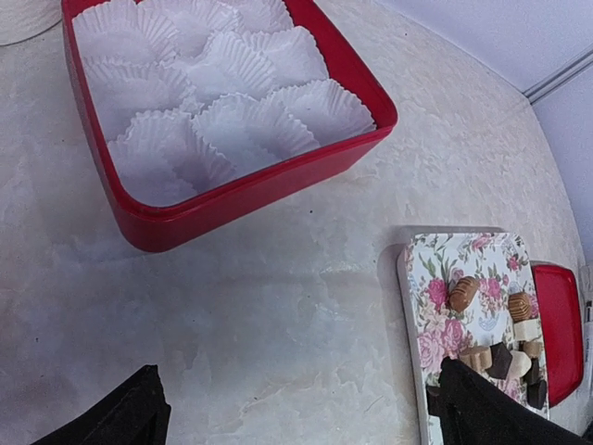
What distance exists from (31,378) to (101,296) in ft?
0.21

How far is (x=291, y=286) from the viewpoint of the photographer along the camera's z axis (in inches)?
7.77

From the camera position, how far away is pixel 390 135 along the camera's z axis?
290 millimetres

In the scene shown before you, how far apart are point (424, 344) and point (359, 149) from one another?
151 mm

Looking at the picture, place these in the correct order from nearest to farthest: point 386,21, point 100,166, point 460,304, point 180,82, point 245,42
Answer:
point 100,166 < point 180,82 < point 245,42 < point 460,304 < point 386,21

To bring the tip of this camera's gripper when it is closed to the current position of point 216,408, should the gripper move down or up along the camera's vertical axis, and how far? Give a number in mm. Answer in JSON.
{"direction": "down", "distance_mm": 49}

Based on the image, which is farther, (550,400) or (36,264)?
(550,400)

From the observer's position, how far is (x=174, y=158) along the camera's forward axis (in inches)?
7.47

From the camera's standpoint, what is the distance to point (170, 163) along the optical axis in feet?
0.62

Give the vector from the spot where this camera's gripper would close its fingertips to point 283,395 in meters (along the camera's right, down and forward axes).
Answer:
(-0.009, 0.049, 0.077)

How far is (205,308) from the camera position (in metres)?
0.17

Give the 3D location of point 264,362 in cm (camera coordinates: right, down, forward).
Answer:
(-1.9, 7.9, 17.4)

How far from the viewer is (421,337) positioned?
22.4 centimetres

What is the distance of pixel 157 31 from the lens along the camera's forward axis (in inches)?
7.53

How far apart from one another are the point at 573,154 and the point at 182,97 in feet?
2.68

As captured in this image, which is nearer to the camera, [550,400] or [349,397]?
[349,397]

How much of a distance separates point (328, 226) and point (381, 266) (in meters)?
0.05

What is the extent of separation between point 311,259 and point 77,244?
0.14m

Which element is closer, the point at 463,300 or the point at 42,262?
the point at 42,262

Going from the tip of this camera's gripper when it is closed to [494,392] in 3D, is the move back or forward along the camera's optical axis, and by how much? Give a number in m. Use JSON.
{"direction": "back", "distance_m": 0.028}

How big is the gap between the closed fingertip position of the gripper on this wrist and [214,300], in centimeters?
9.4

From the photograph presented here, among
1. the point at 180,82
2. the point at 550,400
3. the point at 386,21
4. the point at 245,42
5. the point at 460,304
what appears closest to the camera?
the point at 180,82

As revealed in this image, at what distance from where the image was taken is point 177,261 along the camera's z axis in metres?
0.17

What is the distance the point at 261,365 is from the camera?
0.567ft

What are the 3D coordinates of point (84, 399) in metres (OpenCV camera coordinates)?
(-0.108, 0.089, 0.125)

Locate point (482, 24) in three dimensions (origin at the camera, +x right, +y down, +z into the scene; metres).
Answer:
(0.346, -0.372, 0.467)

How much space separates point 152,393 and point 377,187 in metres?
0.22
